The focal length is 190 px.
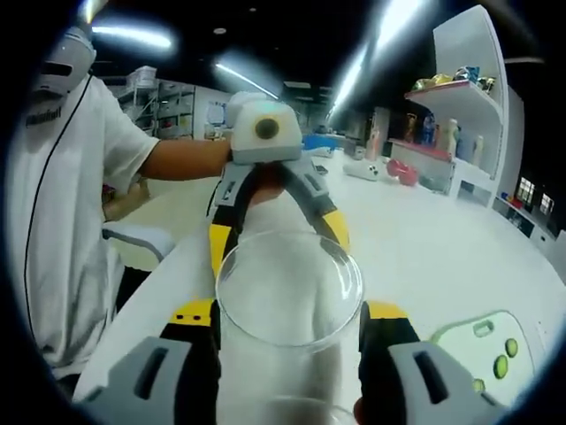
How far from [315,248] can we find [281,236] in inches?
1.20

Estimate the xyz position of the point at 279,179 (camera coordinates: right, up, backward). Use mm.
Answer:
(-15, 40, -218)

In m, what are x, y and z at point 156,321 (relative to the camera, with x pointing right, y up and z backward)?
(-0.115, -0.093, -0.107)

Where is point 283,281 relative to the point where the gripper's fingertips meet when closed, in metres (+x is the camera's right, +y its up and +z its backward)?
(-0.019, 0.001, -0.015)

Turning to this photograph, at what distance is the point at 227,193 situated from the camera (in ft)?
0.572

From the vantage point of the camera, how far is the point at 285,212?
1.023ft

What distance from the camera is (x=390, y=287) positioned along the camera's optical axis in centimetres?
17.1

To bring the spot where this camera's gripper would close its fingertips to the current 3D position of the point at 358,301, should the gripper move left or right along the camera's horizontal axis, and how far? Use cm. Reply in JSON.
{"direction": "right", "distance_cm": 3.1}

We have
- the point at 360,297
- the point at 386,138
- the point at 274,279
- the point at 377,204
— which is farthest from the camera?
the point at 386,138

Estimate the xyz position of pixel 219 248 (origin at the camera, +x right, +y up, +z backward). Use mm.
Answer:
(-58, -28, -139)

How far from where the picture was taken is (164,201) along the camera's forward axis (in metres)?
2.123

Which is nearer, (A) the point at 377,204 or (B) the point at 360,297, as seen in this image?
(B) the point at 360,297

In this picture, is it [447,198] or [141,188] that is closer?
[447,198]

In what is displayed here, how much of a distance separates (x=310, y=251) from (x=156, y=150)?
0.319 metres

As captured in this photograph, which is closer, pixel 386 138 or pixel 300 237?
pixel 300 237

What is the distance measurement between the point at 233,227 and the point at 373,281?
0.155 m

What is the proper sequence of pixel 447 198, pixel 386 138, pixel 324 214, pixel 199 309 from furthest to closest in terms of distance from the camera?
pixel 386 138 > pixel 447 198 > pixel 324 214 > pixel 199 309

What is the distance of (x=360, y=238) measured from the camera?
10.06 inches

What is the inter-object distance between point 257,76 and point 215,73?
4.438ft

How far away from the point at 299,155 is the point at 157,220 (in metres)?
2.126

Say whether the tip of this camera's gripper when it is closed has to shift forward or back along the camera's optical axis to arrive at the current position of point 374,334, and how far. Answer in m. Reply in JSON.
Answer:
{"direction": "back", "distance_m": 0.061}

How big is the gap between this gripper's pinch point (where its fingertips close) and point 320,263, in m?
0.028

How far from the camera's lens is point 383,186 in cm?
52.9

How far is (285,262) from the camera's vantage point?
0.505 ft

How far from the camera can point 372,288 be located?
0.170 m

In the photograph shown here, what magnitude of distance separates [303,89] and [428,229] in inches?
267.25

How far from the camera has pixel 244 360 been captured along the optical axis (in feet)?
0.320
